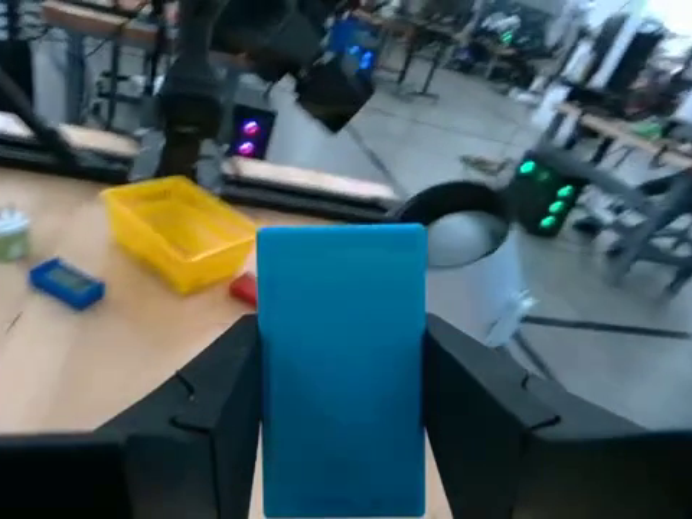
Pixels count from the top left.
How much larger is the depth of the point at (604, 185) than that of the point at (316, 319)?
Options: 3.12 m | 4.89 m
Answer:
3.12 m
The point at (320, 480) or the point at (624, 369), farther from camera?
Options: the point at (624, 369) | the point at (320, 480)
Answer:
the point at (624, 369)
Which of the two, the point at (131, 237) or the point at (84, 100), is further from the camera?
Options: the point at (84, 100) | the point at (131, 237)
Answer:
the point at (84, 100)
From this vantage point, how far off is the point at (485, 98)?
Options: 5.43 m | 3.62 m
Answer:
5.43 m
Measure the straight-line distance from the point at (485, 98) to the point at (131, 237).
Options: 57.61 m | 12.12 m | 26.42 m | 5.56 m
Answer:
5.56 m
